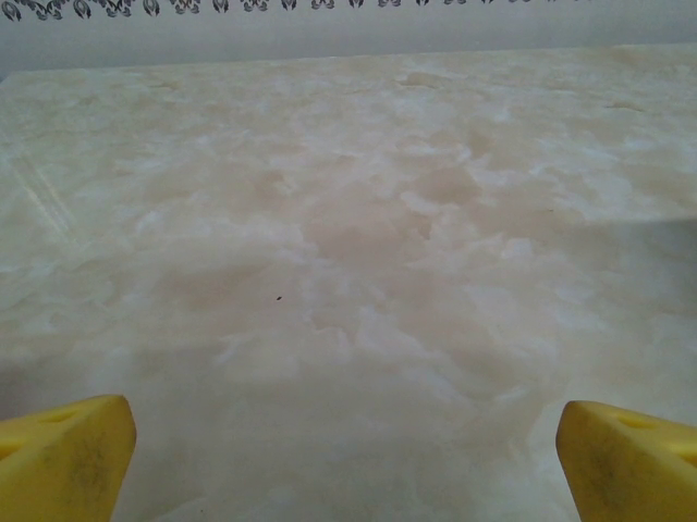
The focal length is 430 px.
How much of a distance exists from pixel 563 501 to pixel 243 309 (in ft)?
0.482

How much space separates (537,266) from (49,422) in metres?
0.208

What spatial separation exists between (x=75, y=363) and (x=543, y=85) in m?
0.378

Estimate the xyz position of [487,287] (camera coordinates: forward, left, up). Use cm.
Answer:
(20.7, -7.1, -1.1)

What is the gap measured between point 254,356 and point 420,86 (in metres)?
0.269

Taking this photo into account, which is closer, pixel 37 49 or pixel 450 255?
pixel 450 255

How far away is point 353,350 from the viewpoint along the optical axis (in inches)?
7.27

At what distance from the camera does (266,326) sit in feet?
0.636

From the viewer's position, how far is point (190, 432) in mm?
162

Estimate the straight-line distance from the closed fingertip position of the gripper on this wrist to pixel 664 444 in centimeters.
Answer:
5.8

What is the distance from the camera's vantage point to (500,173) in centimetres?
26.9

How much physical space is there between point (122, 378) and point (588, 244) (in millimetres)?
236

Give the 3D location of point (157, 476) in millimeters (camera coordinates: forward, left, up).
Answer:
(151, 66, -76)

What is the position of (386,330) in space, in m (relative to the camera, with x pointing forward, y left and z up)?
(0.192, -0.020, -0.029)

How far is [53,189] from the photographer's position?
10.44 inches

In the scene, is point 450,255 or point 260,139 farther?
point 260,139

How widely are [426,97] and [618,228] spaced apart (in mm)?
175

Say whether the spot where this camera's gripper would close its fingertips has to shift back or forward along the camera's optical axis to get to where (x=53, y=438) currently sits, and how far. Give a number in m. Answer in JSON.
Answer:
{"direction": "back", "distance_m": 0.022}

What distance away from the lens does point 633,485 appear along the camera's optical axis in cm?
7.2

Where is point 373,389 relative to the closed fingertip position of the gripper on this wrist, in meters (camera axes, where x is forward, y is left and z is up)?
(0.079, -0.012, -0.016)

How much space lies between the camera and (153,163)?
0.928 ft

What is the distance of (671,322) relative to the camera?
192mm

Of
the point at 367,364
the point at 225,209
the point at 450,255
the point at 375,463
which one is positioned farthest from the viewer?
the point at 225,209

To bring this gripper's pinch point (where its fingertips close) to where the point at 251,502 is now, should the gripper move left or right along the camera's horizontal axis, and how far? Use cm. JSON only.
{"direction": "left", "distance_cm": 3.2}

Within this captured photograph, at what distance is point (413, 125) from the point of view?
30.9 cm

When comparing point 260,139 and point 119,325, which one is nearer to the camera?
point 119,325

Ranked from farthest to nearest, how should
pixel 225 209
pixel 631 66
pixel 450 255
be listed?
pixel 631 66 > pixel 225 209 > pixel 450 255
